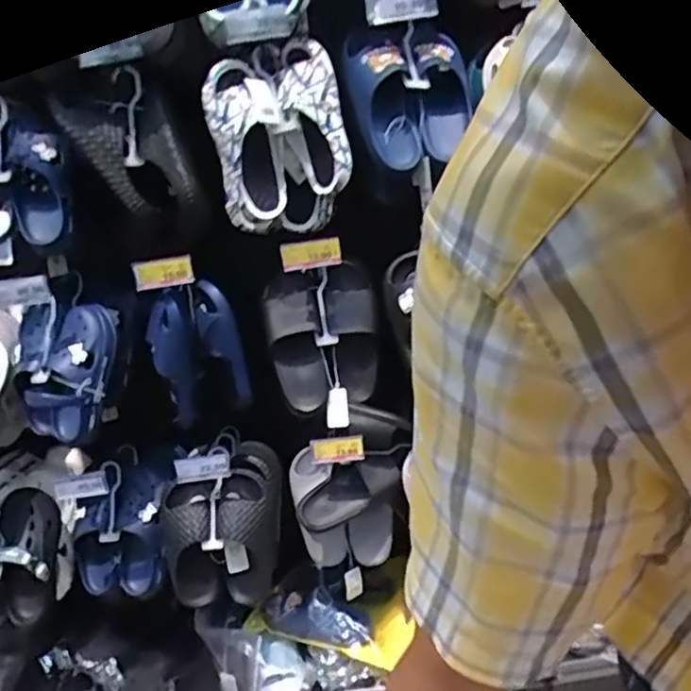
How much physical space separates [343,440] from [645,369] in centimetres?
93.7

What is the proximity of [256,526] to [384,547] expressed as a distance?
28.0 cm

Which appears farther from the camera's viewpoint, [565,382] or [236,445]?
[236,445]

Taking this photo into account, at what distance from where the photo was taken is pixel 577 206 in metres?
0.196

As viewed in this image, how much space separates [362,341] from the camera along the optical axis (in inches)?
44.64

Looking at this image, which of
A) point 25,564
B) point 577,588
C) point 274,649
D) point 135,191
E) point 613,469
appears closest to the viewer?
point 613,469

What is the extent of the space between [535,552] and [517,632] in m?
0.052

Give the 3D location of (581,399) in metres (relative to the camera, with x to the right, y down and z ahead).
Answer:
(0.089, 0.020, 0.225)

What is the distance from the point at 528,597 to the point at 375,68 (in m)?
0.875

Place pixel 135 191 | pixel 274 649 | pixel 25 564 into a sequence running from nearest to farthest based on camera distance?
1. pixel 135 191
2. pixel 25 564
3. pixel 274 649

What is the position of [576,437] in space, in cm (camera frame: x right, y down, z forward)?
(9.2, 3.7, 23.7)

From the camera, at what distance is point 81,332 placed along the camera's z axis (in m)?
1.080

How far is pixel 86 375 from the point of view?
41.61 inches

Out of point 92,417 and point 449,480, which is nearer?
point 449,480

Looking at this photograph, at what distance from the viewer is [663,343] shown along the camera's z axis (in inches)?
8.13

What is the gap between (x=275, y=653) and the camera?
1332 millimetres

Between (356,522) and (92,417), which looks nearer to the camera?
(92,417)

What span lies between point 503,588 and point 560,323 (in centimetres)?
14.1

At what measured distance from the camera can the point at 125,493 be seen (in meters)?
1.253

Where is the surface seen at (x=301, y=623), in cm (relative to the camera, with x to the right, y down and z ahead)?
(-9.9, 62.7, 134.7)

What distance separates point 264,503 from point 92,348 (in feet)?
1.461

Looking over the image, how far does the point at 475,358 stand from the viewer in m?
0.232

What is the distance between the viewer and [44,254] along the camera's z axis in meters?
1.059
